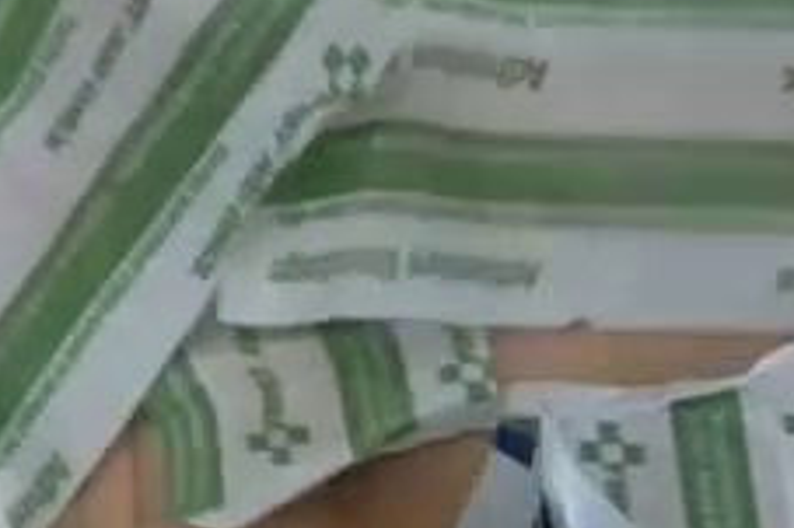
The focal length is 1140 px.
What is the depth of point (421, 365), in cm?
10.3
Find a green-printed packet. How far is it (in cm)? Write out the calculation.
Location: (281, 403)
Edges: (163, 450), (461, 329)
Span in pixels = √((461 - 163)² + (450 - 329)²) = 322 px
Real span ≈ 2.9 cm
Depth = focal length · real span / span in pixels = 1140 · 2.9 / 322 = 10.3 cm
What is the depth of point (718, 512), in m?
0.102
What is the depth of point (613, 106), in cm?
10.3
